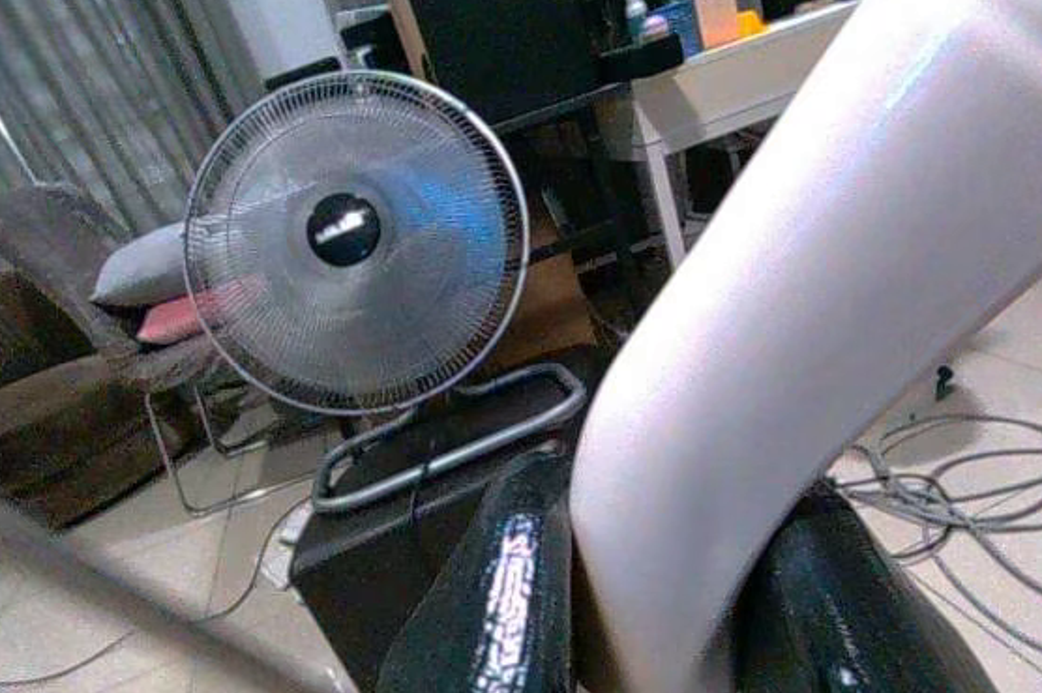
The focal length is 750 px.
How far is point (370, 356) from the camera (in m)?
0.938
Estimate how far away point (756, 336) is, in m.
0.065
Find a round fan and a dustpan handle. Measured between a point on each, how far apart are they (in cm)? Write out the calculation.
Round fan: pixel (358, 216), depth: about 89.9 cm
Dustpan handle: pixel (327, 502), depth: about 95.4 cm
Offset in the image plane: about 35.5 cm
Depth offset = 95.4 - 89.9 = 5.5 cm
Distance = sqrt(offset in the image plane^2 + depth offset^2) = sqrt(35.5^2 + 5.5^2) = 35.9 cm
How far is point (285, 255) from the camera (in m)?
0.916
